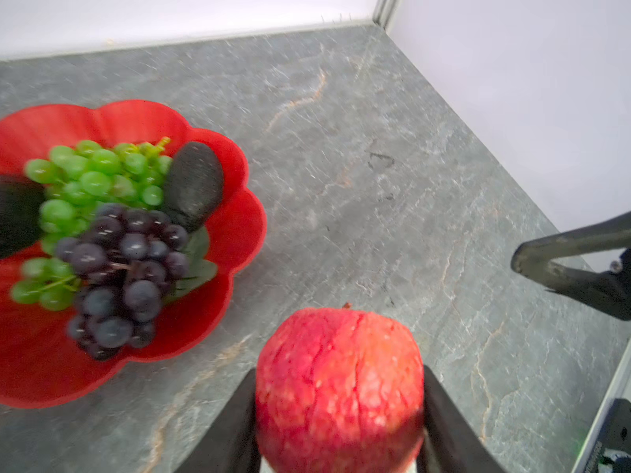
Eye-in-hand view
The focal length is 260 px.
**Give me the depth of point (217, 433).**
about 0.068 metres

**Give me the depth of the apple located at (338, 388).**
about 0.066 metres

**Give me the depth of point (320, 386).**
about 0.066 metres

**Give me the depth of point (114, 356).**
about 0.198 metres

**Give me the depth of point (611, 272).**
about 0.110 metres

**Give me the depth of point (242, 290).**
about 0.282 metres

